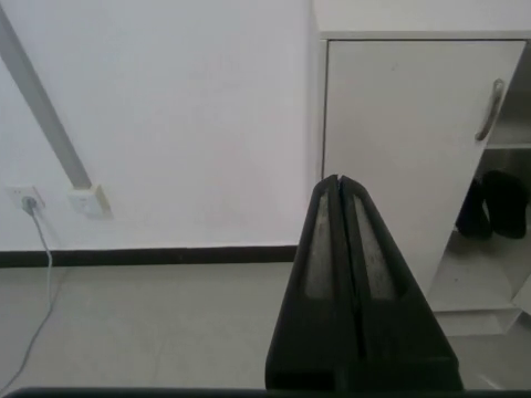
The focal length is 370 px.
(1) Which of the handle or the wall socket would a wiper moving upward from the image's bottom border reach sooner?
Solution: the wall socket
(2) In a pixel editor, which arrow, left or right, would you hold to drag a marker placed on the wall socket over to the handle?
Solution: right
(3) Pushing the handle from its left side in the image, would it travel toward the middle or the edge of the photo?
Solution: the edge
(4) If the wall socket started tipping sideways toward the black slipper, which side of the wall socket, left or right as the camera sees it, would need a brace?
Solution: right
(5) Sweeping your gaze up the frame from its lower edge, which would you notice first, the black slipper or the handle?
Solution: the black slipper
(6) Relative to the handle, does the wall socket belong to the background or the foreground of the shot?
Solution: the background
